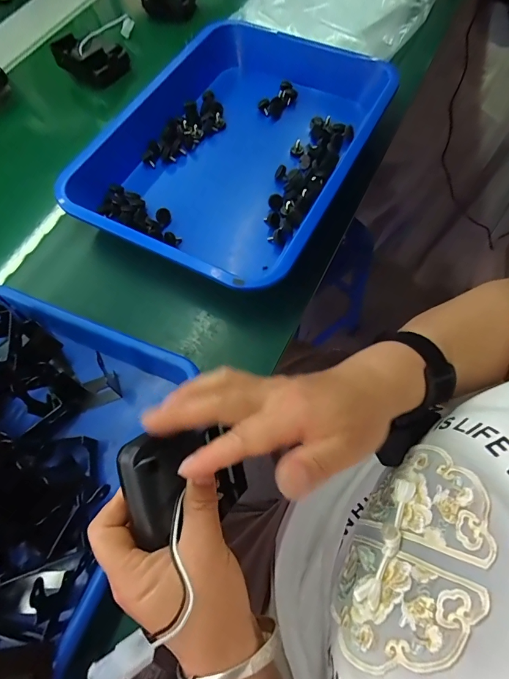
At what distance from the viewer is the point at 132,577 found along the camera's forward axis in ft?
0.674

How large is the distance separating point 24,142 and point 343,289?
85.6cm

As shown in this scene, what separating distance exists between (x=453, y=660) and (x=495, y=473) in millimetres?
96

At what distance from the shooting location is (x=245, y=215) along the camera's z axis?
43.4 cm

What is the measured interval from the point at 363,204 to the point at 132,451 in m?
1.045

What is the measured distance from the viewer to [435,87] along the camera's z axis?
713mm

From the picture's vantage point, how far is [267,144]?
0.464 meters

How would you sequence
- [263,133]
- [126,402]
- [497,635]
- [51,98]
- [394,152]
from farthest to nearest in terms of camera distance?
[394,152], [51,98], [263,133], [126,402], [497,635]

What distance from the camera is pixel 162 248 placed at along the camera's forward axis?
34.6cm

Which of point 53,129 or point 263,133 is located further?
point 53,129

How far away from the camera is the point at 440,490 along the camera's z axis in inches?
8.91

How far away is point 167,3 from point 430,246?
2.989 ft

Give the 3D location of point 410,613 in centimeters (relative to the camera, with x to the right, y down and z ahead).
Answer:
(8.3, 14.6, 19.6)

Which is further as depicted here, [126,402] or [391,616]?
[126,402]

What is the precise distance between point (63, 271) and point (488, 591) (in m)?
0.458

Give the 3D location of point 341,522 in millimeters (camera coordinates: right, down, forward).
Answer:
(76, 158, 320)

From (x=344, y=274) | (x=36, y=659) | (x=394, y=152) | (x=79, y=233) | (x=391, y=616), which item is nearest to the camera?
(x=391, y=616)

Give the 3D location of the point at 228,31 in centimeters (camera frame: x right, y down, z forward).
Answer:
(-3.5, -41.0, 49.1)

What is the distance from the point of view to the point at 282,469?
0.187 m

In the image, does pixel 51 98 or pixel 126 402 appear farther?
pixel 51 98

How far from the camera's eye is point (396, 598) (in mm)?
205

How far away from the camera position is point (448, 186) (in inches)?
37.35

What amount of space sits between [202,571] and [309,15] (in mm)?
678
